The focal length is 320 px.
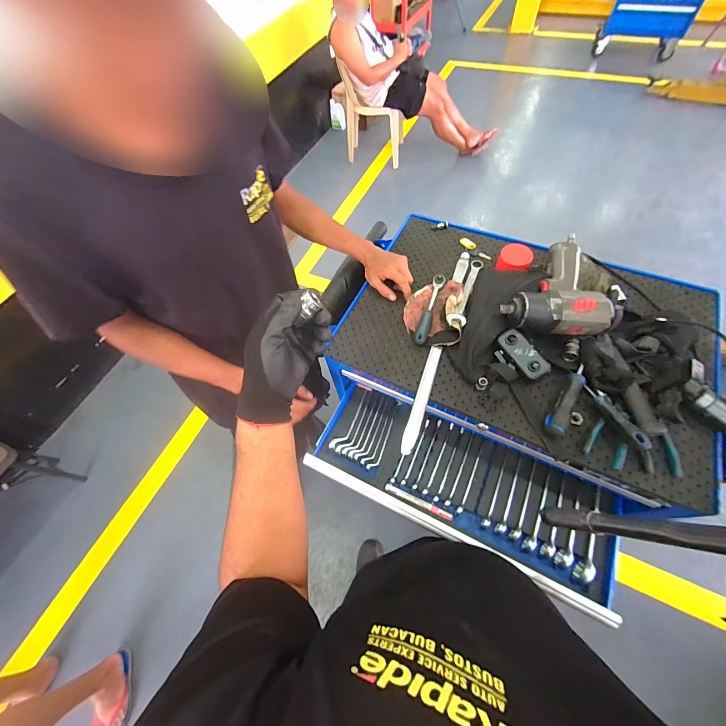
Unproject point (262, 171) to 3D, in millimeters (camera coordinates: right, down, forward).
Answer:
(-182, -345, 575)

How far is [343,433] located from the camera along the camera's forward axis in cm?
72.6

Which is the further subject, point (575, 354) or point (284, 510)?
point (575, 354)

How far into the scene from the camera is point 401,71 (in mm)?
2098

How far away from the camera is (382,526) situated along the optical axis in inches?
52.57

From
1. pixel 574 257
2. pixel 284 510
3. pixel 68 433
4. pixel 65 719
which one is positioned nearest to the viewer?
pixel 284 510

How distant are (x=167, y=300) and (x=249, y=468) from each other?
1.206ft

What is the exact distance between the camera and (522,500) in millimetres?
634

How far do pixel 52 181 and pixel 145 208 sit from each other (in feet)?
0.319

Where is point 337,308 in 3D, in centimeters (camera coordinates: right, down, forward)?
(-6.2, -13.0, 75.9)

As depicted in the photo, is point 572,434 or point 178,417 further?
point 178,417

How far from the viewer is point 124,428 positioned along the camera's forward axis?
166.7 centimetres

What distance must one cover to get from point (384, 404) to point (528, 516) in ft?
1.180

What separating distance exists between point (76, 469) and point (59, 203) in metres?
1.687

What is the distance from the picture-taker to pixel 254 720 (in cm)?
16.2

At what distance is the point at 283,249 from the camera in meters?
0.671

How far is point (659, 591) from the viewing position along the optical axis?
1.071m

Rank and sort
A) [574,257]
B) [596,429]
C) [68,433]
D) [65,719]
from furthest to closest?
[68,433]
[65,719]
[574,257]
[596,429]

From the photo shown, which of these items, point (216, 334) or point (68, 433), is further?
point (68, 433)

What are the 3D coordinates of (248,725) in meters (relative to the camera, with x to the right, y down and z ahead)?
(-0.057, 0.181, 0.159)

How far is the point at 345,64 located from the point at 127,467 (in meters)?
2.847

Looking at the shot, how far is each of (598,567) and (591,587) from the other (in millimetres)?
40

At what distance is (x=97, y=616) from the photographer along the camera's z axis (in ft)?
4.177
